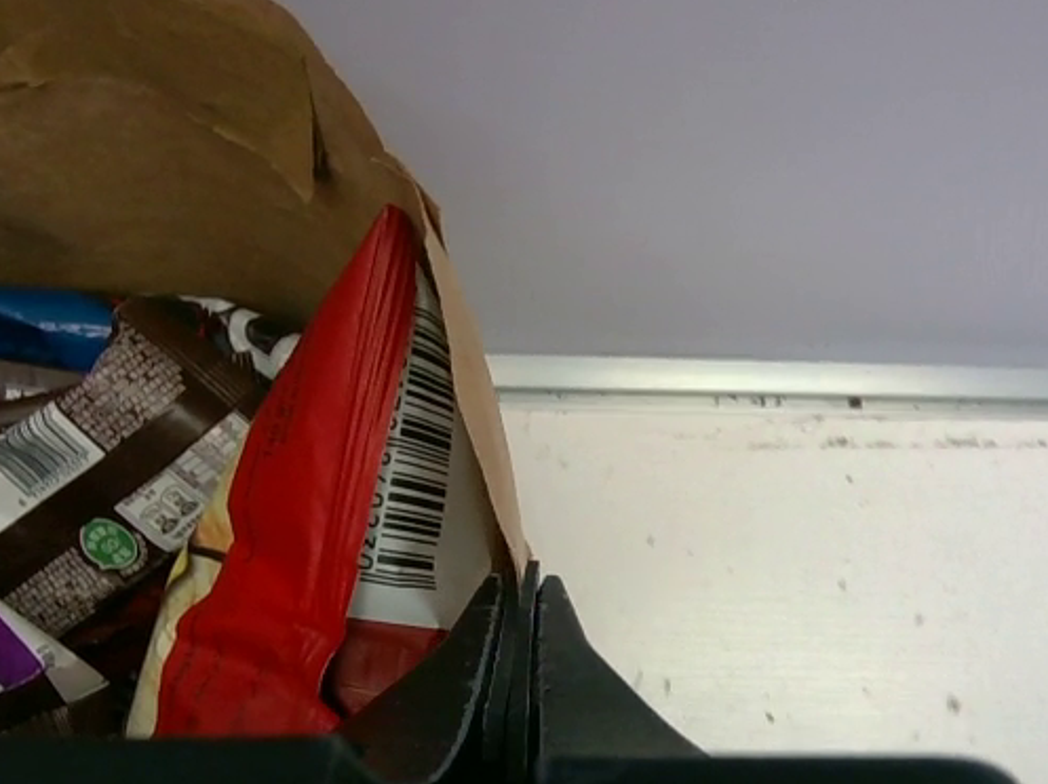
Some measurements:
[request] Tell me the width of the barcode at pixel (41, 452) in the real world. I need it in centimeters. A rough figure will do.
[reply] 2 cm
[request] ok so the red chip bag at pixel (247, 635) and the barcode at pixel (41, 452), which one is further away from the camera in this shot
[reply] the barcode
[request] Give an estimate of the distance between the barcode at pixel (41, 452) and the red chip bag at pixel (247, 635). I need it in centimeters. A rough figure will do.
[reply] 10 cm
